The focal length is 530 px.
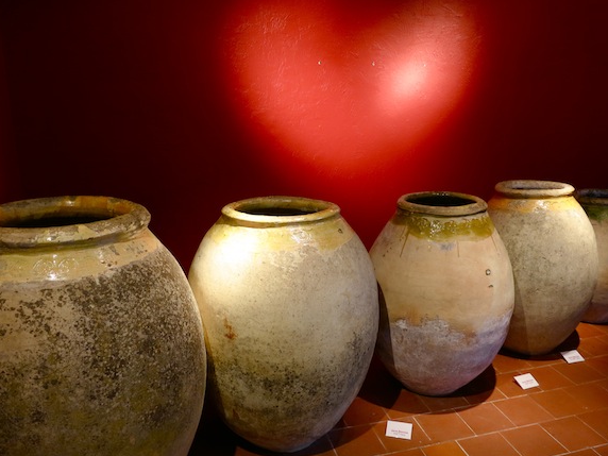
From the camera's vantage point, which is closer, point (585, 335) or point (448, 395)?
point (448, 395)

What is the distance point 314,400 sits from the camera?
7.72 feet

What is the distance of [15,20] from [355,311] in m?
2.27

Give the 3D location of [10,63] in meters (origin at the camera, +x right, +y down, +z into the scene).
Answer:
(-1.53, -0.86, 2.80)

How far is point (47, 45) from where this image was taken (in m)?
2.83

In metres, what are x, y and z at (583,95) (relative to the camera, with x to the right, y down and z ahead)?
(2.22, -1.06, 4.16)

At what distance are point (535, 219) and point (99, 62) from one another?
2.68m

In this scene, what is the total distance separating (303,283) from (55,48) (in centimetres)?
187

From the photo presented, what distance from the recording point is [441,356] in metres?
2.80

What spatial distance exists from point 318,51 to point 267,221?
1459 mm

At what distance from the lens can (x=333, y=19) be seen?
10.7 feet

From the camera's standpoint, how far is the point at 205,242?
8.16ft

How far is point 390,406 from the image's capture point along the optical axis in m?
3.01

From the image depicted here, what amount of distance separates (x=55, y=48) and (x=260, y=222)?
61.3 inches

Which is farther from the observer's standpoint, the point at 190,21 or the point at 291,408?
the point at 190,21

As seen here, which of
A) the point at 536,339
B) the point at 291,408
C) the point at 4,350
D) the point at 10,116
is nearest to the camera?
the point at 4,350

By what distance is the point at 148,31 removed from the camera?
116 inches

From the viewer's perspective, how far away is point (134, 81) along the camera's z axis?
299cm

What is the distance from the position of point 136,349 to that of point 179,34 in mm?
1950

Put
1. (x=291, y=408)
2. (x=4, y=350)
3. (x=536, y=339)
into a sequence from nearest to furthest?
(x=4, y=350)
(x=291, y=408)
(x=536, y=339)

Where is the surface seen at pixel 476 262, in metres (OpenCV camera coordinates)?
(0.89, 0.18, 2.70)

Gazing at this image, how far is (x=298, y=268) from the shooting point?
223 cm

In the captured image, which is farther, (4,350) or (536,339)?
(536,339)
